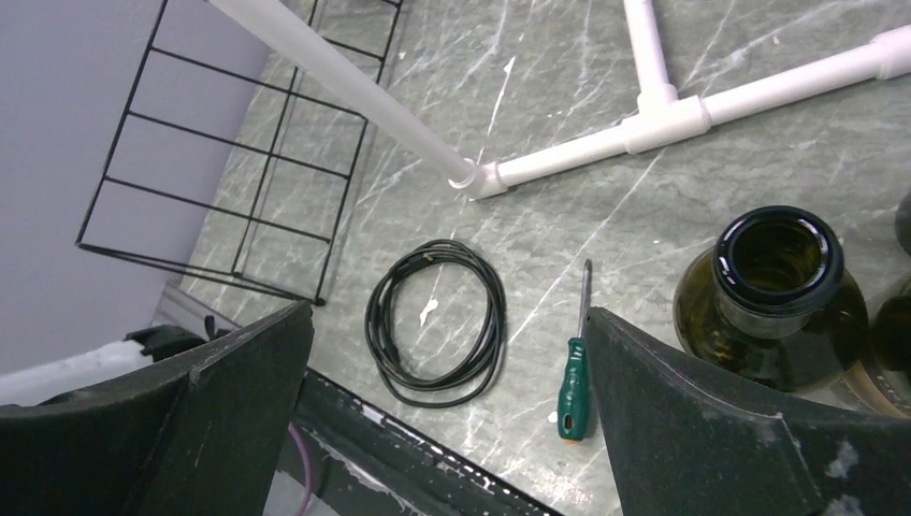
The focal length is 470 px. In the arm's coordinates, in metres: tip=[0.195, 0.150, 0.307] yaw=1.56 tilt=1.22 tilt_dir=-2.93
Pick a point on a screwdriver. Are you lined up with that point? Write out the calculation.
Screwdriver: at (574, 389)
Going straight down, the gripper lands at: (640, 363)
Error right in the image ≈ -0.051 m
Error up in the image ≈ -0.021 m
Image right, in the arm's axes = (cos(yaw), sin(yaw)) = (cos(1.56), sin(1.56)) = (0.011, 1.000)
Image up, in the arm's axes = (-sin(yaw), cos(yaw)) = (-1.000, 0.011)
Move = error right · image right + error up · image up = -0.051 · (0.011, 1.000) + (-0.021) · (-1.000, 0.011) = (0.020, -0.051) m
Target = tip + move = (0.195, 0.150) + (0.020, -0.051) = (0.215, 0.099) m
Distance to move = √(0.020² + (-0.051)²) = 0.055 m
Lined up (within 0.02 m)? 0.055 ≥ 0.02, so no
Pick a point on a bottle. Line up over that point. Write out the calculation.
Bottle: at (769, 309)
Going straight down, the gripper lands at: (640, 363)
Error right in the image ≈ 0.088 m
Error up in the image ≈ -0.004 m
Image right, in the arm's axes = (cos(yaw), sin(yaw)) = (cos(1.56), sin(1.56)) = (0.011, 1.000)
Image up, in the arm's axes = (-sin(yaw), cos(yaw)) = (-1.000, 0.011)
Move = error right · image right + error up · image up = 0.088 · (0.011, 1.000) + (-0.004) · (-1.000, 0.011) = (0.005, 0.088) m
Target = tip + move = (0.195, 0.150) + (0.005, 0.088) = (0.200, 0.238) m
Distance to move = √(0.005² + 0.088²) = 0.088 m
Lined up already (within 0.02 m)? 0.088 ≥ 0.02, so no
